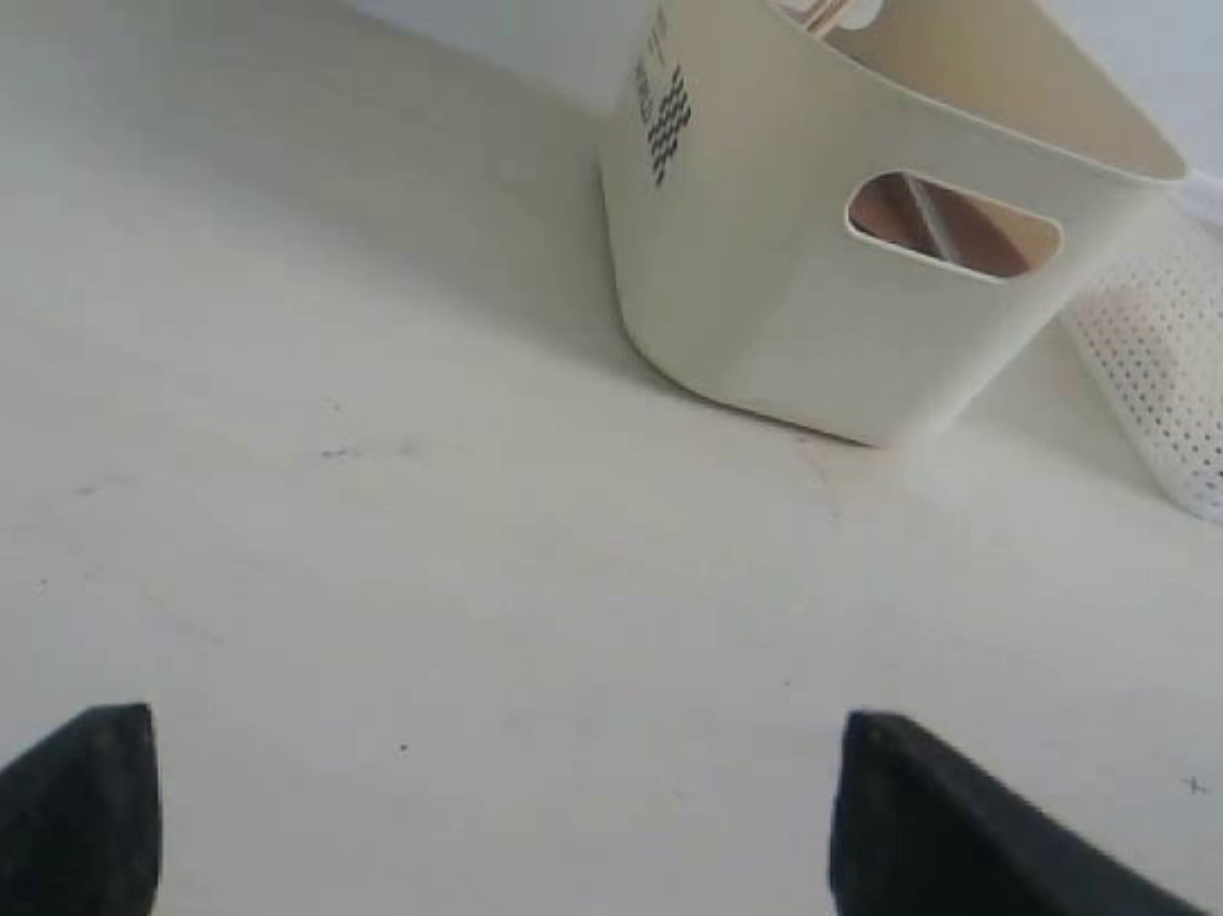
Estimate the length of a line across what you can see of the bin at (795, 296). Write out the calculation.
True size: about 21.3 cm
Edge pixels: (605, 224), (1147, 224)
Size in pixels = 1147 - 605 = 542 px
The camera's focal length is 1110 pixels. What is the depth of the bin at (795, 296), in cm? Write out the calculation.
Depth = focal length * true size / size in pixels = 1110 * 21.3 / 542 = 43.6 cm
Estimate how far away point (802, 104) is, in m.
0.37
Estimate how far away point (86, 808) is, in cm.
9.9
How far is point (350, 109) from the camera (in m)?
0.54
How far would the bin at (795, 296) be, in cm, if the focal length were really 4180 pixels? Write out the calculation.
Depth = focal length * true size / size in pixels = 4180 * 21.3 / 542 = 164.3 cm
